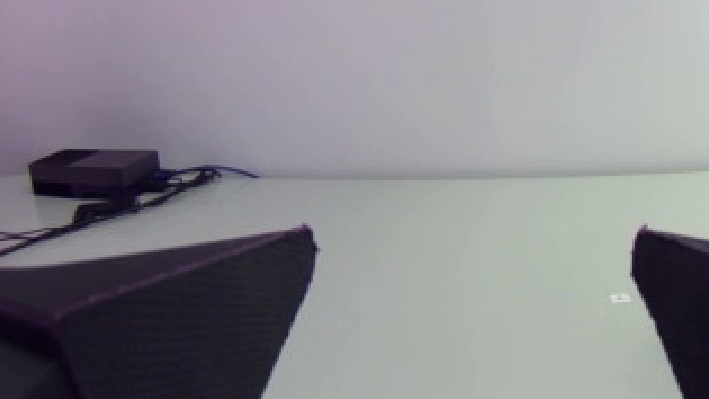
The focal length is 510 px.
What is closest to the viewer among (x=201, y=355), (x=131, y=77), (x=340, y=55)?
(x=201, y=355)

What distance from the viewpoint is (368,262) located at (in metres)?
0.548

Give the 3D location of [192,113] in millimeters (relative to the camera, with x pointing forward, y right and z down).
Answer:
(863, -290, -139)

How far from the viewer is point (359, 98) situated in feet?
2.602

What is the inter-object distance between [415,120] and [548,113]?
20.9 cm

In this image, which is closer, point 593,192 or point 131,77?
point 593,192

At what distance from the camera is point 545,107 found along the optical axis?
29.07 inches

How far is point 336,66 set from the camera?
783mm

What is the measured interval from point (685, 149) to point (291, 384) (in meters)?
0.715

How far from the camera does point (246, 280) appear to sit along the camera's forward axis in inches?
3.36

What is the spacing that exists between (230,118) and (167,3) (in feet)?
0.759

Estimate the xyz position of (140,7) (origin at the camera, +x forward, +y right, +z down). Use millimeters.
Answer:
(818, -400, -318)

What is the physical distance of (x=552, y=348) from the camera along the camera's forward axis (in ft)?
1.208

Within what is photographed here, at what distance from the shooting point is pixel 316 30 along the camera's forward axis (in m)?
0.770

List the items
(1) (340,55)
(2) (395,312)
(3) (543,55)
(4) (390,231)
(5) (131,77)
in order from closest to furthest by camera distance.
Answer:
(2) (395,312) < (4) (390,231) < (3) (543,55) < (1) (340,55) < (5) (131,77)

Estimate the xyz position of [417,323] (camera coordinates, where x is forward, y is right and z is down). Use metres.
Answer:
(0.431, 0.051, 0.107)

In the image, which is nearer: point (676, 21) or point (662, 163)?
point (676, 21)

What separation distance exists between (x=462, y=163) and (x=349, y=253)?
309 millimetres

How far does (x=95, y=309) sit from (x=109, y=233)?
0.681 m

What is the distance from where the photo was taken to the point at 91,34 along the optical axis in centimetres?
85.9

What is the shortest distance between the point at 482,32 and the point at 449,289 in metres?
0.427

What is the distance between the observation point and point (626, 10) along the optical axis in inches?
25.86

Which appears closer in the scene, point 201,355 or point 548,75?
point 201,355
